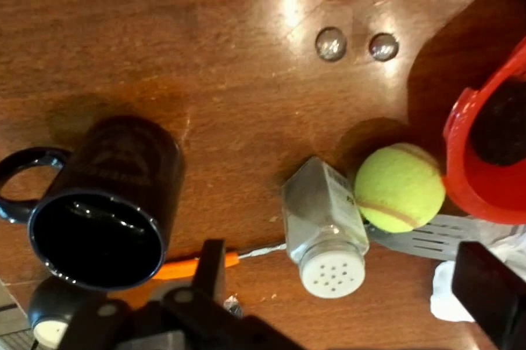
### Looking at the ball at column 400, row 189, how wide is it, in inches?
2.3 inches

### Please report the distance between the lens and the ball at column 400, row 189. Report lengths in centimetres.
28.5 centimetres

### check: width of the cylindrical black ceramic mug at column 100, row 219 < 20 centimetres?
yep

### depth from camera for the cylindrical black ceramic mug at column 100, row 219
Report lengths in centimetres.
29.5 centimetres

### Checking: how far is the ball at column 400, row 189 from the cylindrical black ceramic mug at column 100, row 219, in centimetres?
20.5 centimetres

